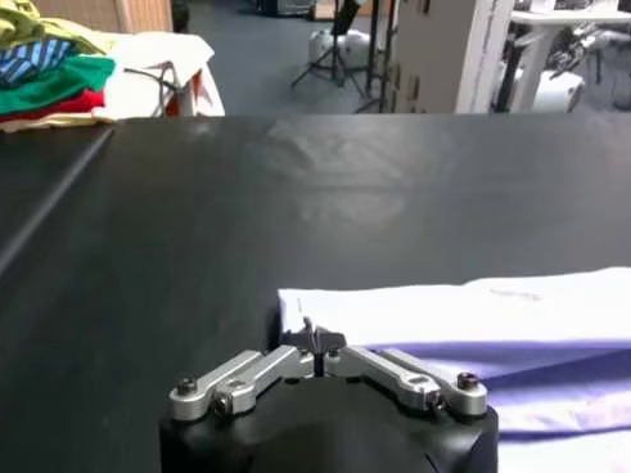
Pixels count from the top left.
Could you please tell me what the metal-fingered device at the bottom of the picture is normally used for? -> Gripping and picking up objects
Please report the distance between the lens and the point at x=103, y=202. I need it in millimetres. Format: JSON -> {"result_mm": 408}
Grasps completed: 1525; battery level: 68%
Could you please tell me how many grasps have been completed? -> 1525 grasps
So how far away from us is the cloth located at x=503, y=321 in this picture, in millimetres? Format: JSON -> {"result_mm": 272}
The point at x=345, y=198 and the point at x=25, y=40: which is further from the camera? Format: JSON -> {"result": "point at x=25, y=40"}
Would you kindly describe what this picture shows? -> A robot gripper is over a black surface beside a white and pale purple cloth, with a pile of colorful fabrics at the upper left and equipment on the floor in the background.
